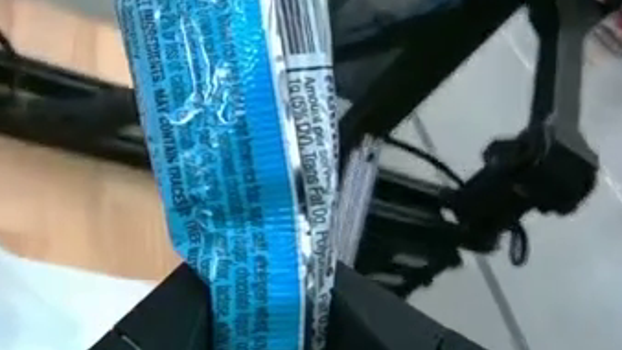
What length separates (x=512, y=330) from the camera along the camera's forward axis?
2.18m

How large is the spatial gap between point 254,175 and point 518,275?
8.277ft

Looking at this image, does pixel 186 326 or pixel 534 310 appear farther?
pixel 534 310

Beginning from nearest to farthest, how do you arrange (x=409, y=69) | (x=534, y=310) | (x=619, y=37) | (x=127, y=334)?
(x=127, y=334) → (x=409, y=69) → (x=534, y=310) → (x=619, y=37)

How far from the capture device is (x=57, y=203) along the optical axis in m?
0.41

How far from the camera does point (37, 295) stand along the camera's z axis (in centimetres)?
31.3

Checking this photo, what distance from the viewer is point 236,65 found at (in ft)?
0.27

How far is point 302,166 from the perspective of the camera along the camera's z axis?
86mm

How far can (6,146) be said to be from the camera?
0.41 m

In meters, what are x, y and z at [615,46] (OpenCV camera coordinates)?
(2.551, -1.095, 5.584)

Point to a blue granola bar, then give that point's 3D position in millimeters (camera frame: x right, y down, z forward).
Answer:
(212, 115), at (-14, -8, 83)

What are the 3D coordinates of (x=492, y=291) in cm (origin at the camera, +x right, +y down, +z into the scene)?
(62.8, 41.6, 225.9)

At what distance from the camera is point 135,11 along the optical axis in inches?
3.24

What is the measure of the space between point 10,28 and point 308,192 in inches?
19.00

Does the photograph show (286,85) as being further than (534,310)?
No

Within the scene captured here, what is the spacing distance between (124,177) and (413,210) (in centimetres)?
32.6

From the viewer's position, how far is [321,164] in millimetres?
88

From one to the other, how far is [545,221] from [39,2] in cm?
273.3
